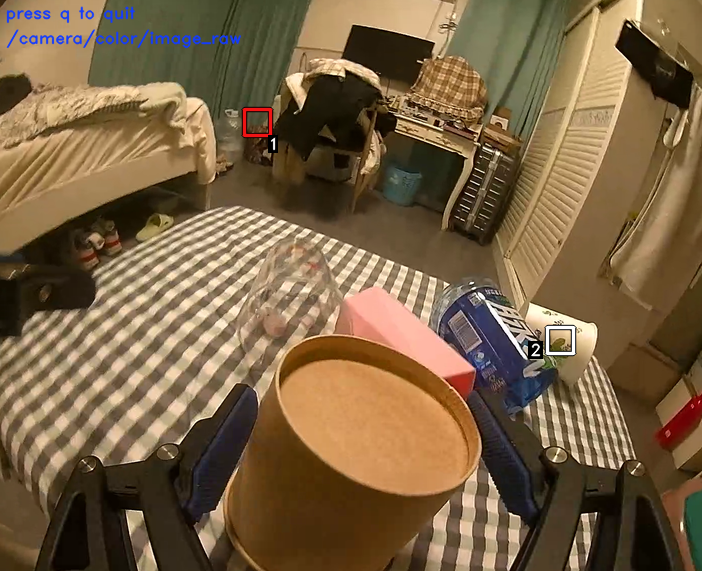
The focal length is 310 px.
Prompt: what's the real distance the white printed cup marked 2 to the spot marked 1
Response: 335.5 centimeters.

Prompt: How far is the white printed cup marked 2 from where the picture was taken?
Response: 24.7 centimeters.

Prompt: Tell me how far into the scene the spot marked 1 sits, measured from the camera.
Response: 285.1 centimeters.

